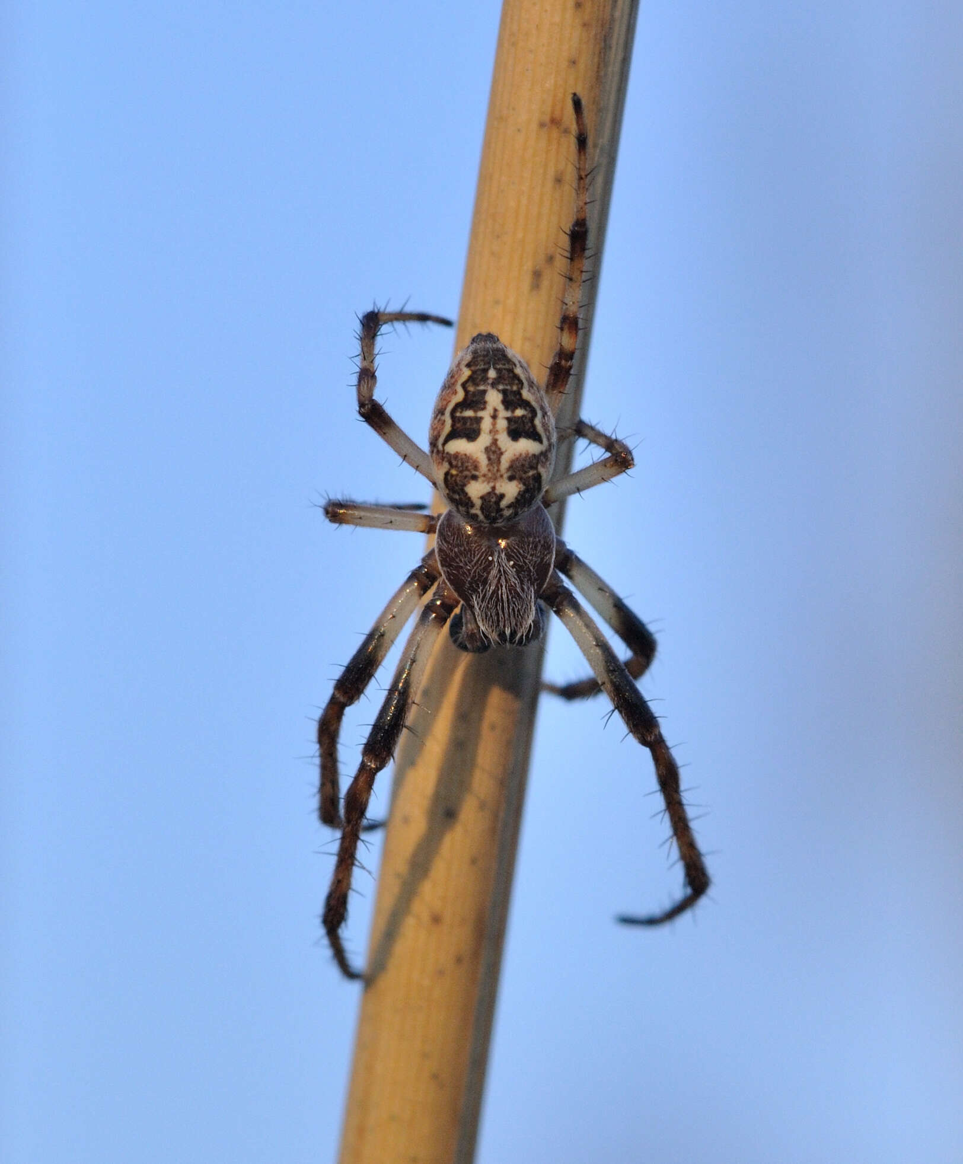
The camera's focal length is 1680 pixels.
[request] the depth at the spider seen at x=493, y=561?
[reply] Approximately 46 millimetres.
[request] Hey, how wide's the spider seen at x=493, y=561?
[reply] Approximately 10 millimetres.
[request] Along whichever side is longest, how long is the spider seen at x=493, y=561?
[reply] Approximately 25 millimetres.
